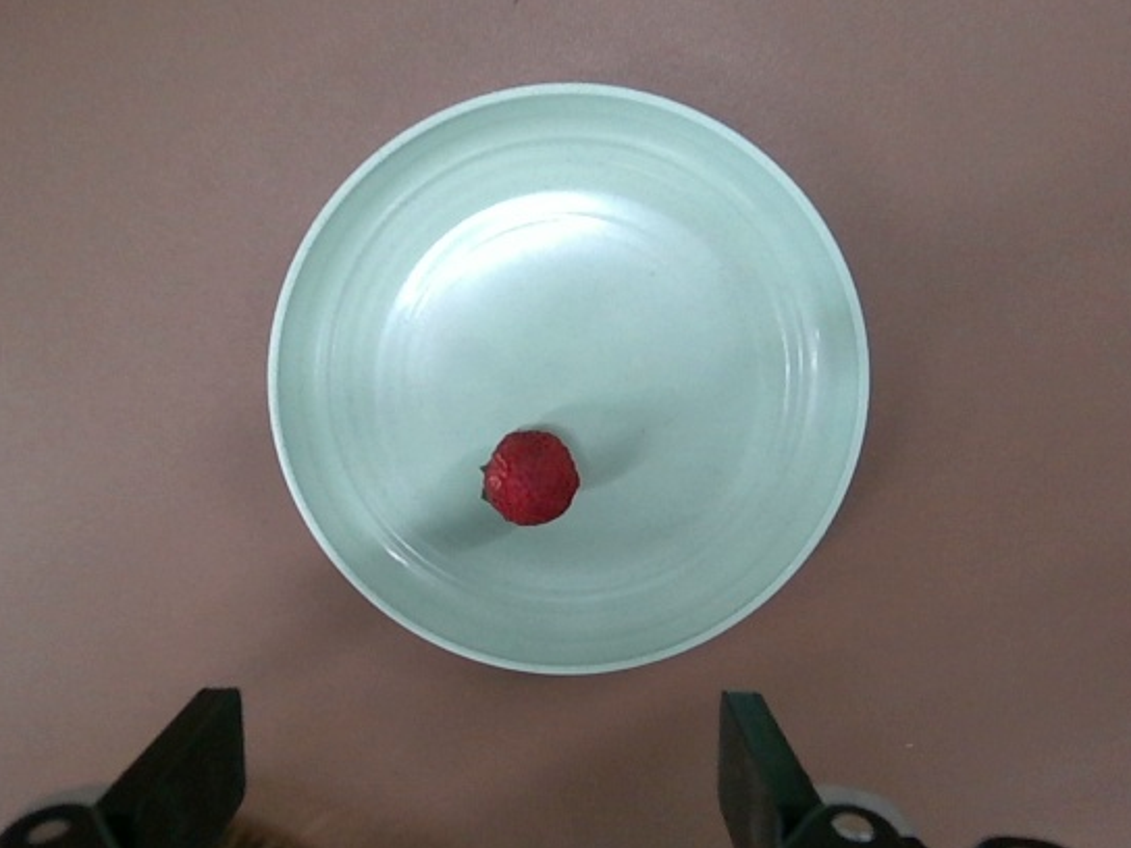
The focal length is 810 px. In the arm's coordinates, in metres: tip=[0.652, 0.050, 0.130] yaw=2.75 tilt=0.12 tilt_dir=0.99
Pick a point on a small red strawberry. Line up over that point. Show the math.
Small red strawberry: at (531, 479)
Where the gripper would land: (510, 525)
Error right in the picture ≈ 0.006 m
Error up in the picture ≈ 0.017 m
Picture right, in the arm's axes = (cos(yaw), sin(yaw)) = (cos(2.75), sin(2.75)) = (-0.924, 0.382)
Picture up, in the arm's axes = (-sin(yaw), cos(yaw)) = (-0.382, -0.924)
Move = error right * picture right + error up * picture up = 0.006 * (-0.924, 0.382) + 0.017 * (-0.382, -0.924) = (-0.012, -0.013) m
Goal = tip + move = (0.652, 0.050) + (-0.012, -0.013) = (0.640, 0.037) m
Length of the move = sqrt((-0.012)^2 + (-0.013)^2) = 0.018 m
Lined up before the move (within 0.02 m)? 0.018 < 0.02, so yes
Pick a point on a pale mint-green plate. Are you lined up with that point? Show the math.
Pale mint-green plate: at (581, 260)
Where the gripper would land: (510, 525)
Error right in the picture ≈ 0.024 m
Error up in the picture ≈ 0.086 m
Picture right, in the arm's axes = (cos(yaw), sin(yaw)) = (cos(2.75), sin(2.75)) = (-0.924, 0.382)
Picture up, in the arm's axes = (-sin(yaw), cos(yaw)) = (-0.382, -0.924)
Move = error right * picture right + error up * picture up = 0.024 * (-0.924, 0.382) + 0.086 * (-0.382, -0.924) = (-0.055, -0.070) m
Goal = tip + move = (0.652, 0.050) + (-0.055, -0.070) = (0.597, -0.020) m
Length of the move = sqrt((-0.055)^2 + (-0.070)^2) = 0.089 m
Lined up (within 0.02 m)? 0.089 >= 0.02, so no
